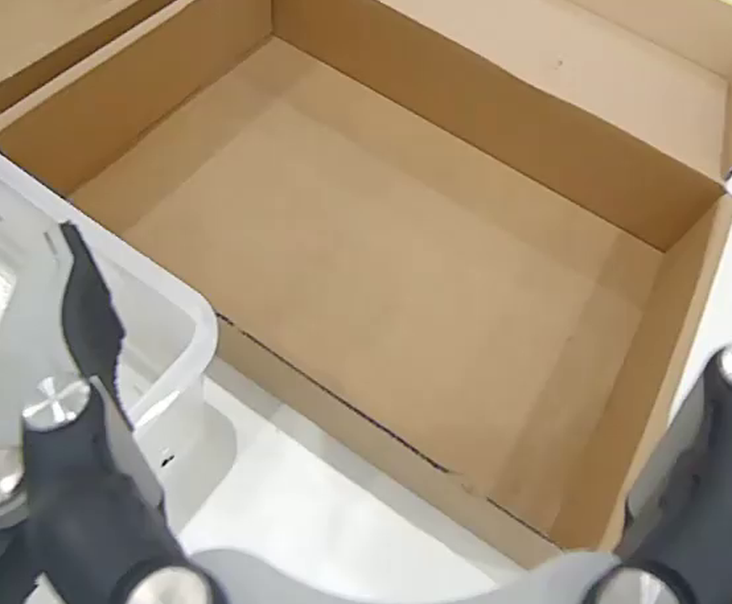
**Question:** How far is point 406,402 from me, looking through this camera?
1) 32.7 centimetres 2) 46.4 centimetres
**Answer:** 1

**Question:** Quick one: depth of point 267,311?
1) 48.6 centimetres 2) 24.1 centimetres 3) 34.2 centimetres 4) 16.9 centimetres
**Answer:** 3

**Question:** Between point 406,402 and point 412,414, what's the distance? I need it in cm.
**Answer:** 0.7 centimetres

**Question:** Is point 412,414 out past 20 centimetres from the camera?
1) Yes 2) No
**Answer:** 1

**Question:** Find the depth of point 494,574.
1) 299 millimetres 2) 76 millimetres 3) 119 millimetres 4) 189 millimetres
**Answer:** 1

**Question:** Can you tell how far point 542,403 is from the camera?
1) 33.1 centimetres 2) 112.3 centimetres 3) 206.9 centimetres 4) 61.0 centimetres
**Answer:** 1

